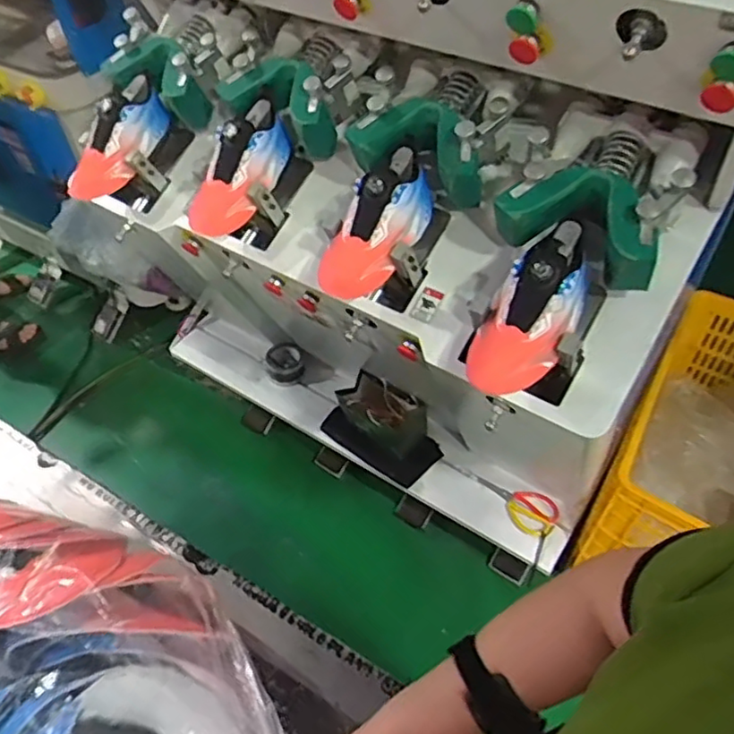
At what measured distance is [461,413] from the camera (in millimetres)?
1331

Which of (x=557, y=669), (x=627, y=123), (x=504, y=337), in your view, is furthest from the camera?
(x=627, y=123)

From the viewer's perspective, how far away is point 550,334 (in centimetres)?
86.3

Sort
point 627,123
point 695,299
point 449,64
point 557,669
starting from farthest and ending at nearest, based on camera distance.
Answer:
1. point 695,299
2. point 449,64
3. point 627,123
4. point 557,669

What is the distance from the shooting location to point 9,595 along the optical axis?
626 millimetres

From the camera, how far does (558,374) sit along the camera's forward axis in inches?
38.54

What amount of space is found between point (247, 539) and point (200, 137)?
3.217 feet

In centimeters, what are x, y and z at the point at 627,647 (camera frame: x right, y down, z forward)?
(13.1, 14.1, 32.2)

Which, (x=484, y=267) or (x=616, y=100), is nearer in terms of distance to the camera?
(x=616, y=100)

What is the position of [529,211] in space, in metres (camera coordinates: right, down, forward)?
(0.242, -0.231, 0.955)

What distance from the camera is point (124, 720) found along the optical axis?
2.016 ft

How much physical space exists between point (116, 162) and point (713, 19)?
1.00 meters

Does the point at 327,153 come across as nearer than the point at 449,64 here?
No

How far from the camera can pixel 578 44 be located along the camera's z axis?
80.0cm

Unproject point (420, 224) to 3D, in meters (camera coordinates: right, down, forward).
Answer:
(0.083, -0.223, 1.002)

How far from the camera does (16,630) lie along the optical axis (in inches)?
24.05

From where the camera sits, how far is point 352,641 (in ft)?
5.16

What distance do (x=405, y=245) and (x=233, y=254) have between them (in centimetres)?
38.5

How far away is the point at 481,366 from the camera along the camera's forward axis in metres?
0.94

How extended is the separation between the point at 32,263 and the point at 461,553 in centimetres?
187.7

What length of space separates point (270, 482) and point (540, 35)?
4.544 ft

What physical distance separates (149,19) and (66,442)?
1.22 meters

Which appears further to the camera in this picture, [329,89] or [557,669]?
[329,89]
